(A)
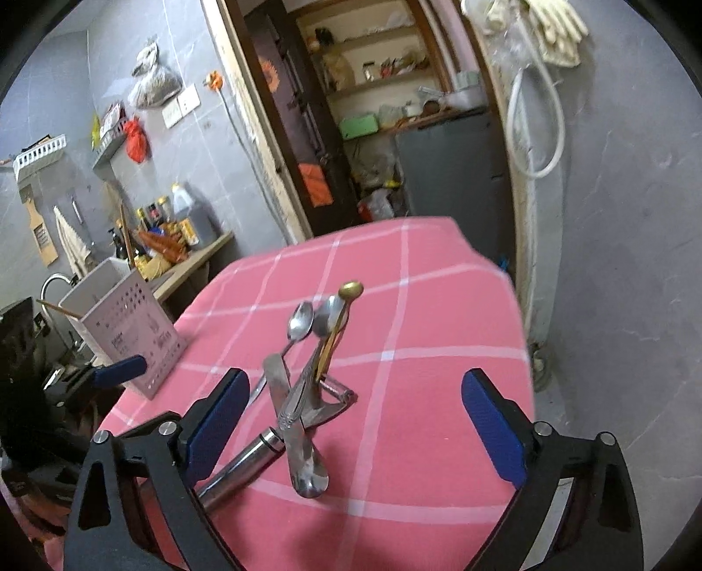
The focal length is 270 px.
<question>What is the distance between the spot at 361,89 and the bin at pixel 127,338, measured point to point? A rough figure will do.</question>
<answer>209 cm</answer>
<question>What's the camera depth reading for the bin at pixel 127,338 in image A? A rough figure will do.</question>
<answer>24 cm</answer>
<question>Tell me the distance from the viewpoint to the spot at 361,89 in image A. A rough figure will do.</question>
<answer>157 cm</answer>
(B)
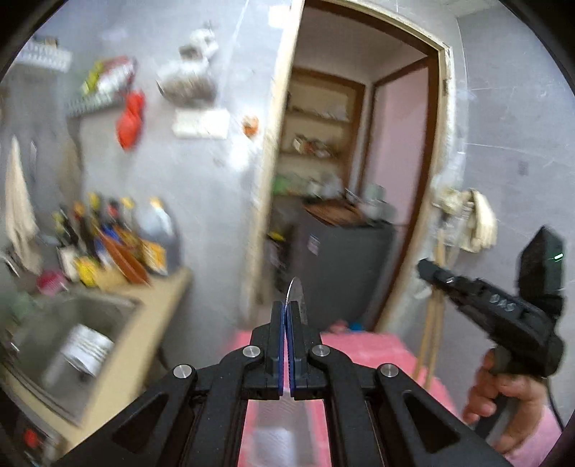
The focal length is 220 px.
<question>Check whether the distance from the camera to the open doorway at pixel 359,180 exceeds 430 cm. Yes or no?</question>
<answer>no</answer>
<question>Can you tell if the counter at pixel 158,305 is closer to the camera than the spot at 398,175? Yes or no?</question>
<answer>yes</answer>
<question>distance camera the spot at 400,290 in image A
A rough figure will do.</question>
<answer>27 cm</answer>
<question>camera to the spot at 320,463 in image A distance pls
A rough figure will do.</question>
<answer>13 cm</answer>
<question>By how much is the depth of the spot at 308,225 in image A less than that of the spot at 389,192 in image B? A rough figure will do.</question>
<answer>51 cm</answer>
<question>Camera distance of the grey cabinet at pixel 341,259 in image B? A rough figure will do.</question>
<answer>125 cm</answer>
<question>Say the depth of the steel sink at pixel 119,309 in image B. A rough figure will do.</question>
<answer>48 cm</answer>
